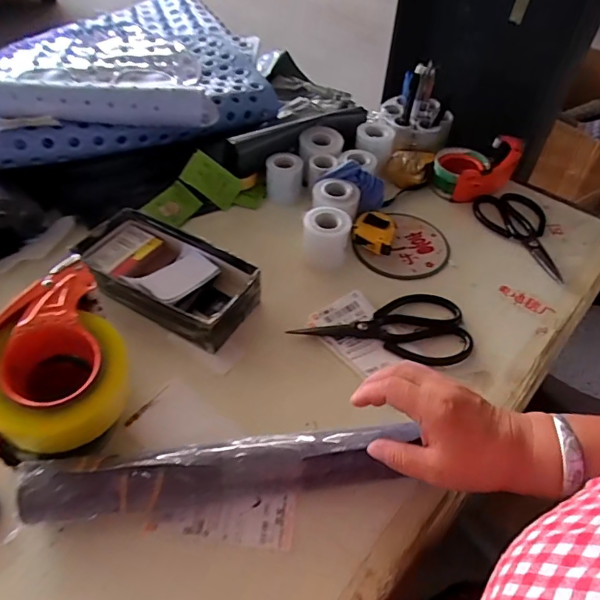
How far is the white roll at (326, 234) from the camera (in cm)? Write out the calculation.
Endpoints: (327, 206), (327, 269)
True span ~ 8.4 cm
Apparent span = 269 - 206 = 63 px
Focal length ~ 480 px
Distance = focal length * true span / apparent span = 480 * 8.4 / 63 = 64.0 cm
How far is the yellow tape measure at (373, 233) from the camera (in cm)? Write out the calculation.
Endpoints: (351, 233), (395, 233)
True span ~ 6.1 cm
Apparent span = 395 - 351 = 44 px
Distance = focal length * true span / apparent span = 480 * 6.1 / 44 = 66.5 cm
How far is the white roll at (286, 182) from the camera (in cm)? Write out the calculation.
Endpoints: (284, 152), (284, 205)
True span ~ 7.9 cm
Apparent span = 205 - 152 = 53 px
Distance = focal length * true span / apparent span = 480 * 7.9 / 53 = 71.5 cm
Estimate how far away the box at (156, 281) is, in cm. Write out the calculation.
Endpoints: (89, 233), (246, 317)
True span ~ 21.6 cm
Apparent span = sqrt((246 - 89)**2 + (317 - 233)**2) = 178 px
Distance = focal length * true span / apparent span = 480 * 21.6 / 178 = 58.2 cm
